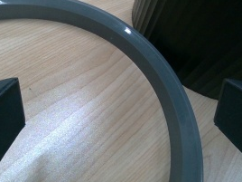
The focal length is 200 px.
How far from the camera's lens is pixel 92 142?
0.148 meters

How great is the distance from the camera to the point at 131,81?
0.607ft

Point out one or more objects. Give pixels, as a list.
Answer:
- ring (161, 67)

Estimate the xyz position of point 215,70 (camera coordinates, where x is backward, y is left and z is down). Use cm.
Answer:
(-16.8, -7.8, -1.7)

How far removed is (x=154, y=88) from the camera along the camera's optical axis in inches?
7.30

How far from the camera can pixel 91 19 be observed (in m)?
0.195

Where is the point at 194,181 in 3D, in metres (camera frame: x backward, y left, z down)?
(-0.135, -0.049, 0.061)

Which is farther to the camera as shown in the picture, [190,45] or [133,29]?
[133,29]

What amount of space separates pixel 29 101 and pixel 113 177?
3.40 inches

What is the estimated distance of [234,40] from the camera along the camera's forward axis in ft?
0.467

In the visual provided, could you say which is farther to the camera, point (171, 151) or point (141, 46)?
point (141, 46)

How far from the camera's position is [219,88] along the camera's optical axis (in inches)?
7.17

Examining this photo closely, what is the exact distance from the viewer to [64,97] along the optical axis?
16.1 centimetres

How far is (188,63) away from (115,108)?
0.076 metres

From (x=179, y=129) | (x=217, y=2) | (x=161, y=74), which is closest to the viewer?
(x=217, y=2)

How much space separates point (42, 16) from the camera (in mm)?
194

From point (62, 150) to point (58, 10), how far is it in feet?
0.446

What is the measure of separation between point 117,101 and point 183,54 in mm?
71
